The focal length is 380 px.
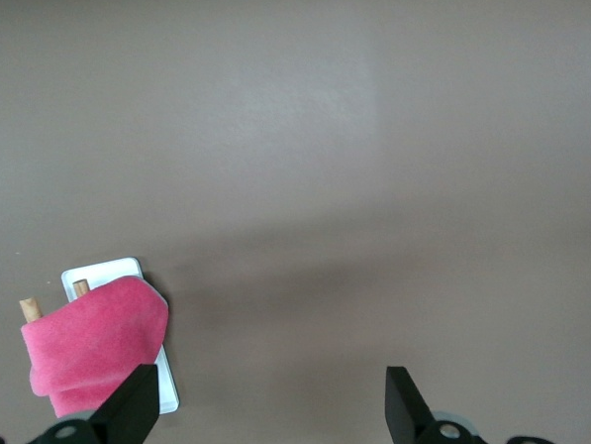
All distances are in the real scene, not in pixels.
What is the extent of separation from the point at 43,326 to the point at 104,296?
69mm

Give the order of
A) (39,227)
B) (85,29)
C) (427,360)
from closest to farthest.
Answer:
(85,29) → (39,227) → (427,360)

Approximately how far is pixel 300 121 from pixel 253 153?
0.073 metres

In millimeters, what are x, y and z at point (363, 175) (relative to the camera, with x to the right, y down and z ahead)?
(91, -61, 511)

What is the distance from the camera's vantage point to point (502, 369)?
0.569 metres

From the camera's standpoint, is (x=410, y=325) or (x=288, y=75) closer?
(x=288, y=75)

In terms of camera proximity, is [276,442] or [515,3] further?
[276,442]

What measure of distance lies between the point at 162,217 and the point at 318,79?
27.2 cm

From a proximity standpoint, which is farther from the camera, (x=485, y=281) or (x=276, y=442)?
(x=276, y=442)

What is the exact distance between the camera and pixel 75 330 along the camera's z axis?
42.2 cm

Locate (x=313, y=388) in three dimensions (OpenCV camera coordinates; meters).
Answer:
(0.027, 0.250, 0.569)

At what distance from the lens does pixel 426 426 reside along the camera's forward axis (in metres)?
0.110

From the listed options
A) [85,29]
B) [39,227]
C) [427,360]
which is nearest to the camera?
[85,29]

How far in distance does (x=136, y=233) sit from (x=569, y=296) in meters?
0.624

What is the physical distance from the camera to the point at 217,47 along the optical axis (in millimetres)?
478

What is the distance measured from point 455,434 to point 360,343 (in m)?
0.475

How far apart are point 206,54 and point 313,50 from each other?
0.437 feet

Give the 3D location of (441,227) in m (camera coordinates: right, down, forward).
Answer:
(0.201, 0.007, 0.526)

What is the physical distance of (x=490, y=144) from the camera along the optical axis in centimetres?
50.6

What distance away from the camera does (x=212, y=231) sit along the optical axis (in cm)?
52.2

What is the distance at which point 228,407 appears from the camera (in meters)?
0.573

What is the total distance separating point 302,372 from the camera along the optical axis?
56.4cm

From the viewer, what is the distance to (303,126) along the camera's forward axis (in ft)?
1.633
